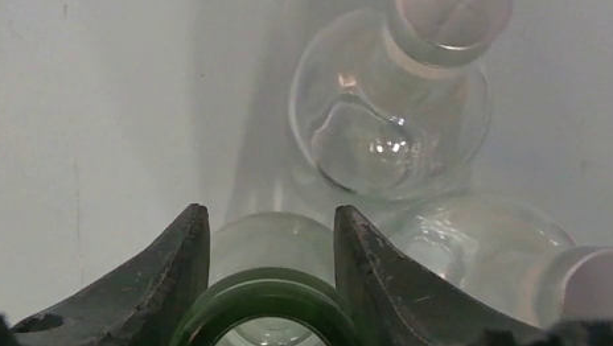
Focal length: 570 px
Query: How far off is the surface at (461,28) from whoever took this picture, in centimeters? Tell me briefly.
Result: It's roughly 15.8 cm from the lens.
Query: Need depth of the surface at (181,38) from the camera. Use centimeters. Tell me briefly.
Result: The camera is 39.6 cm from the surface at (181,38).
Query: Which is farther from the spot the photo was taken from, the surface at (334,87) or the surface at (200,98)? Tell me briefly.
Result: Looks like the surface at (200,98).
